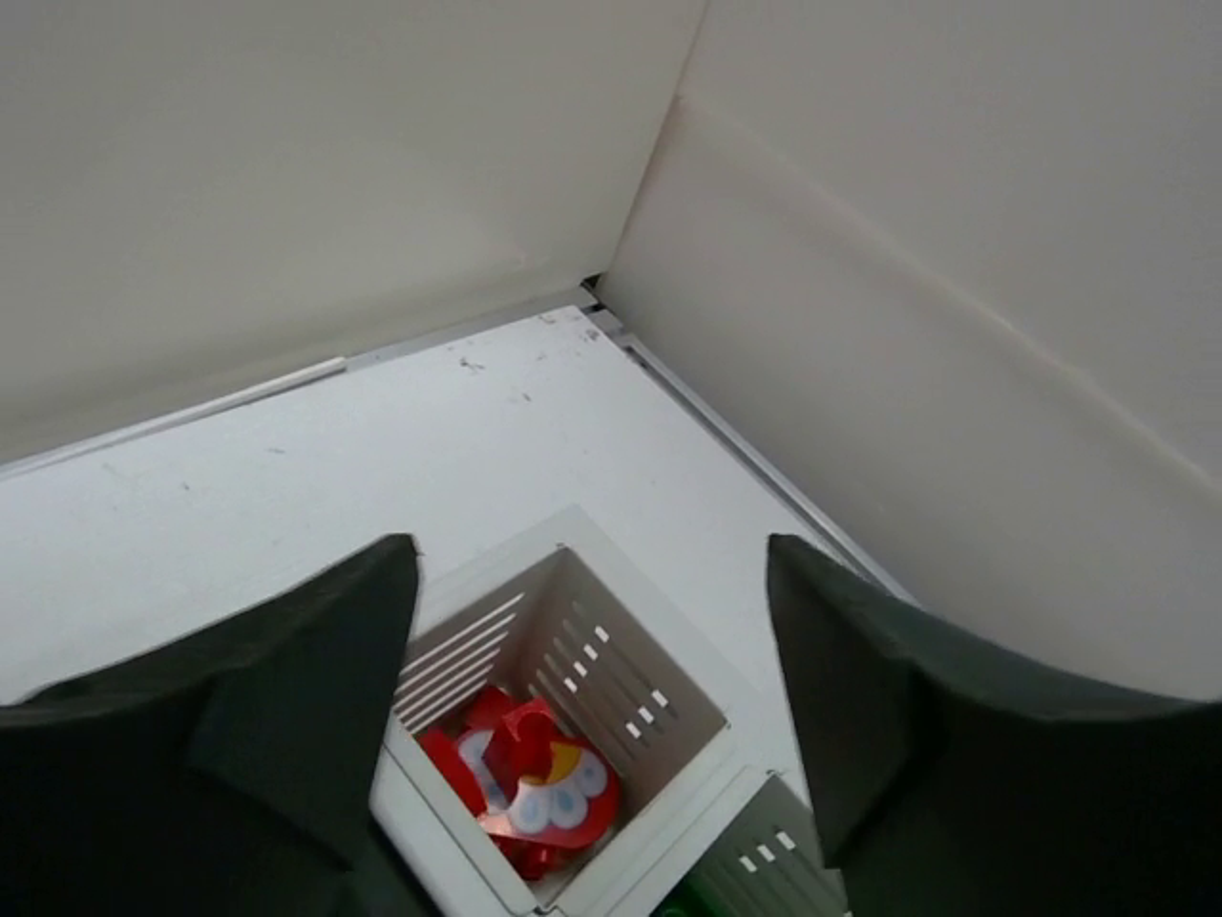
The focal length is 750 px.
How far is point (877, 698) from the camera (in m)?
0.09
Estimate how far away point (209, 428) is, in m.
0.38
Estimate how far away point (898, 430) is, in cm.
47.8
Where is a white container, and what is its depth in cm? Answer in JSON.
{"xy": [554, 619], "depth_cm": 25.9}
